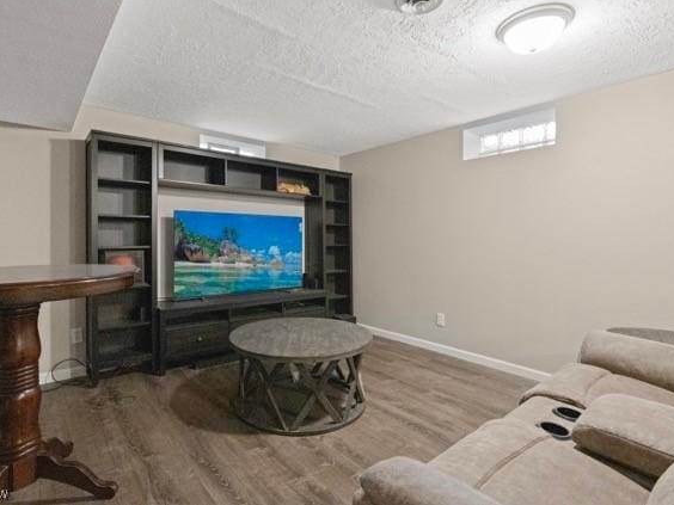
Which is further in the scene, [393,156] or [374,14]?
[393,156]

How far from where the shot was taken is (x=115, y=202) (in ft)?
9.50

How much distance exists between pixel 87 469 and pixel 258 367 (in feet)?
2.94

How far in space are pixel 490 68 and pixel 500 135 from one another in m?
1.06

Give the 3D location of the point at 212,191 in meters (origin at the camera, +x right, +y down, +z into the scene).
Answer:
(-1.23, -0.60, 3.42)

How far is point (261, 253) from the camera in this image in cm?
360

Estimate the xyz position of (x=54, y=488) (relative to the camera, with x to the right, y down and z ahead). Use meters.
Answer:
(-1.23, 1.03, 1.48)

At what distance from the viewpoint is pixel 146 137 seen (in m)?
2.97

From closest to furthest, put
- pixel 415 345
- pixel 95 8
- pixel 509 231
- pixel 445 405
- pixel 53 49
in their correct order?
pixel 95 8 < pixel 53 49 < pixel 445 405 < pixel 509 231 < pixel 415 345

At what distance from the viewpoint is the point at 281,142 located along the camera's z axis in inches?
155

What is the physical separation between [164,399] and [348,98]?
101 inches

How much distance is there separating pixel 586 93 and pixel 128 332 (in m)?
4.05

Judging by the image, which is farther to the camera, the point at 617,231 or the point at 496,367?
the point at 496,367

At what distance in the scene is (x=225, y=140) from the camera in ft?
11.8

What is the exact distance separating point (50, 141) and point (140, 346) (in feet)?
5.79

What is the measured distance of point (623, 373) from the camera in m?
1.75

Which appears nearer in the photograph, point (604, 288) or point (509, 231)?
point (604, 288)

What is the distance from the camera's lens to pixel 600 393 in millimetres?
1566

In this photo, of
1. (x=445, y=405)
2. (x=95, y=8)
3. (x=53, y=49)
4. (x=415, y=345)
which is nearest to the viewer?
(x=95, y=8)

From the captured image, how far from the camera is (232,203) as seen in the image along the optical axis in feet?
11.8

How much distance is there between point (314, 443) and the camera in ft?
6.23

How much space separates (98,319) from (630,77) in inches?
166

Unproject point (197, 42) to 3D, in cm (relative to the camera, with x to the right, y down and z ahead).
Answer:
(-76, -115, 190)
